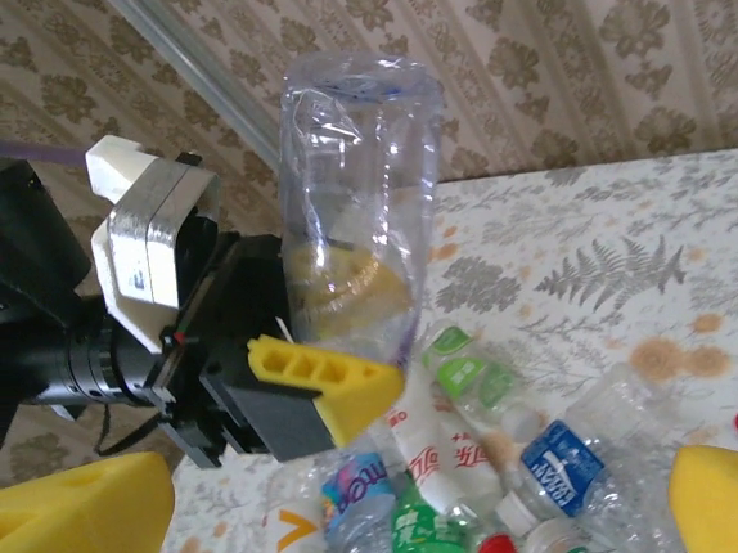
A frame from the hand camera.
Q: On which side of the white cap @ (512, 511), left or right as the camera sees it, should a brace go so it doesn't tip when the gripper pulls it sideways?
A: Left.
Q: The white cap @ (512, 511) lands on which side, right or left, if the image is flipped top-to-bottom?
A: Right.
